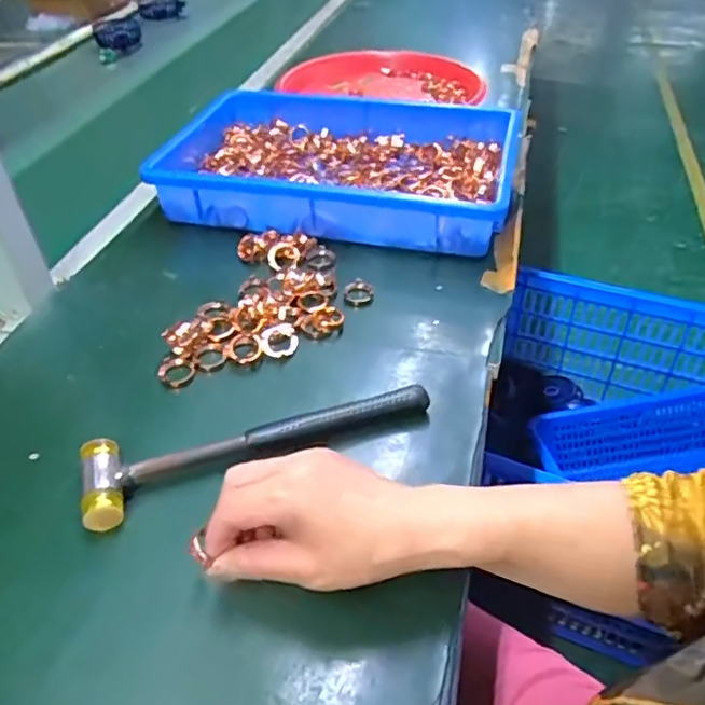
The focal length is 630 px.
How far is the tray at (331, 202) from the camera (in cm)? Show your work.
Endpoints: (141, 165), (511, 192)
True size: about 41.0 cm
Size in the image = sqrt((511 - 141)^2 + (192 - 165)^2) = 371 px
Distance from the camera = focal length * true size / size in the image = 630 * 41.0 / 371 = 69.6 cm
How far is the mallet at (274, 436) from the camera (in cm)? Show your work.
Endpoints: (81, 515), (422, 386)
True size: about 25.5 cm
Size in the image = sqrt((422 - 81)^2 + (515 - 386)^2) = 365 px
Distance from the camera = focal length * true size / size in the image = 630 * 25.5 / 365 = 44.0 cm
